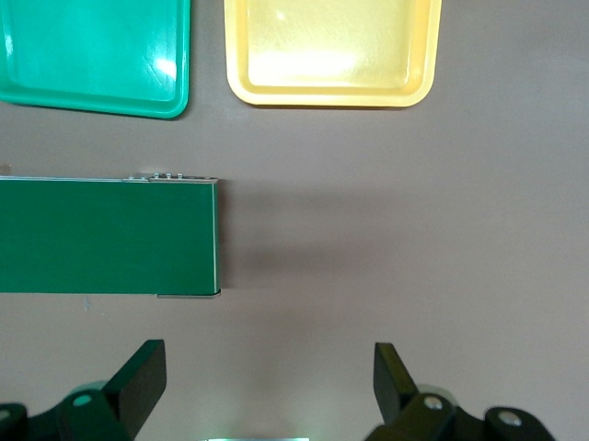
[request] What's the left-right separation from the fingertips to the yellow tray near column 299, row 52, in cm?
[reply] right 2 cm
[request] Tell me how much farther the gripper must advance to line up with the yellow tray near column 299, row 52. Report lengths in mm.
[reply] 331 mm
